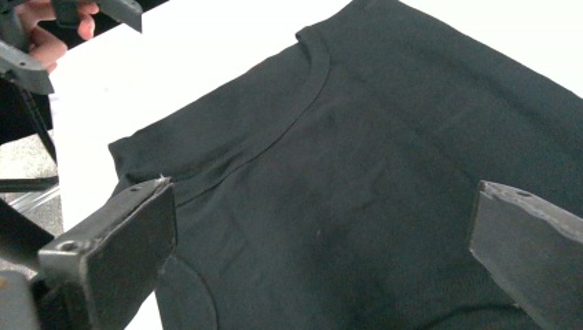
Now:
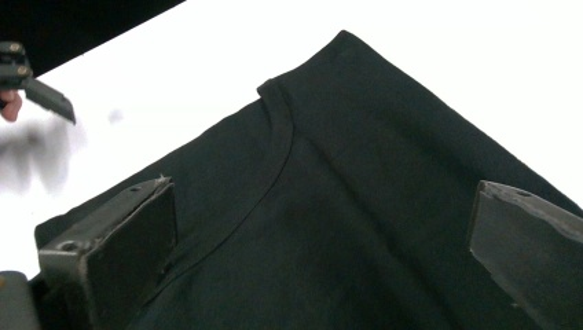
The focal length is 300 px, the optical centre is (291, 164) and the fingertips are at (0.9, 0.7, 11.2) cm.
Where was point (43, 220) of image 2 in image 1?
[113, 140]
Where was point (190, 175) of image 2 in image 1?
[241, 99]
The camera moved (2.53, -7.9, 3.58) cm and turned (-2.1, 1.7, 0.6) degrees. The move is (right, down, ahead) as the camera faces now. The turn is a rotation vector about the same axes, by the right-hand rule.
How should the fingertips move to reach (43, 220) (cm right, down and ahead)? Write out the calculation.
In image 1: (113, 140)
Lens distortion: small
Corrected for the turn = (113, 140) rotated by (2.1, -1.7, -0.6) degrees = (100, 130)
Shift in y = 130 - 220 = -90 px
Pixels from centre = 130 - 164 = -34 px
Depth = (focal length * move down - pixels from centre * move ahead) / shift = (300 * (-7.9) - (-34) * 3.58) / (-90) = (-2370 - (-121.72)) / (-90) = -2248.28 / (-90) = 25.0 cm
Right of the camera ~ -20.9 cm
Down from the camera ~ 4.7 cm
From the fingertips = (right, down, depth) - fingertips = (-20.9, 4.7, 25.0) - (0.9, 0.7, 11.2) = (-21.8, 4.0, 13.8) cm
Would closing now pinch that exact spot? no
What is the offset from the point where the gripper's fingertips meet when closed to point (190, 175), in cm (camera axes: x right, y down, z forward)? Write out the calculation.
In image 1: (241, 99)
Lens distortion: small
Corrected for the turn = (241, 99) rotated by (2.1, -1.7, -0.6) degrees = (231, 88)
Shift in y = 88 - 175 = -87 px
Pixels from centre = 88 - 164 = -76 px
Depth = (focal length * move down - pixels from centre * move ahead) / shift = (300 * (-7.9) - (-76) * 3.58) / (-87) = (-2370 - (-272.08)) / (-87) = -2097.92 / (-87) = 24.1 cm
Right of the camera = (x - centre x) * depth / focal length = (190 - 291) * 24.1 / 300 = -8.1 cm
Down from the camera = (y - centre y) * depth / focal length = (175 - 164) * 24.1 / 300 = 0.9 cm
From the fingertips = (right, down, depth) - fingertips = (-8.1, 0.9, 24.1) - (0.9, 0.7, 11.2) = (-9.0, 0.2, 12.9) cm
Would closing now pinch that exact spot? no
